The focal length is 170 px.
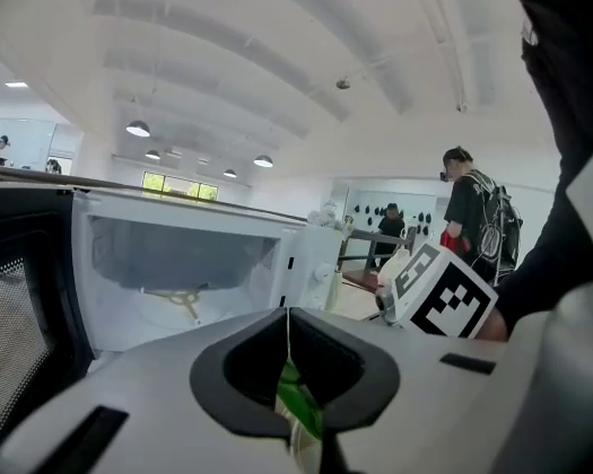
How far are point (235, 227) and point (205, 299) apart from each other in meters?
0.235

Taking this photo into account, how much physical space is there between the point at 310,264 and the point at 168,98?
504.9cm

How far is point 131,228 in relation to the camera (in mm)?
308

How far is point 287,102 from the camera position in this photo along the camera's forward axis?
3.293 m

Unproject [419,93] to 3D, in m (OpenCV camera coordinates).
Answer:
(2.286, -2.552, 2.105)

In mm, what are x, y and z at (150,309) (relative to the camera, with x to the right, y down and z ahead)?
(-272, 144, 247)

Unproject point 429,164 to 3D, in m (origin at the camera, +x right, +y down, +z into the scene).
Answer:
(2.414, -1.266, 2.482)

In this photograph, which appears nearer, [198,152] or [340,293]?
[340,293]

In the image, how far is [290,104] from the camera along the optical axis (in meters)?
3.370

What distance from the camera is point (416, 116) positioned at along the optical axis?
8.376 feet

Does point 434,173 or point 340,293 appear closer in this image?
point 340,293

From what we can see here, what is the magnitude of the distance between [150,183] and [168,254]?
6.795 m

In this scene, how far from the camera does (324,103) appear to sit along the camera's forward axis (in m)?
3.164

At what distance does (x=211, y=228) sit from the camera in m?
0.211

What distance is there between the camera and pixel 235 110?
11.536 ft

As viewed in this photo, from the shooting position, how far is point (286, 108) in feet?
11.586

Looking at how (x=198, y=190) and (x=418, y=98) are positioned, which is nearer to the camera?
(x=418, y=98)

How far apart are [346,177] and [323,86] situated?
6.767ft

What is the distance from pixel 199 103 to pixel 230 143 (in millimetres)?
1890

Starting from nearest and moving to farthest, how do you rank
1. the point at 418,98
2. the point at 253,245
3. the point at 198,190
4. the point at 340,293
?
the point at 253,245 → the point at 340,293 → the point at 418,98 → the point at 198,190

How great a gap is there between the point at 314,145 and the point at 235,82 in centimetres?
256.9

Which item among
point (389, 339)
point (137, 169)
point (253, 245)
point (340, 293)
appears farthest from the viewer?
point (137, 169)

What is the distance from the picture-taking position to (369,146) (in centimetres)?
329.0
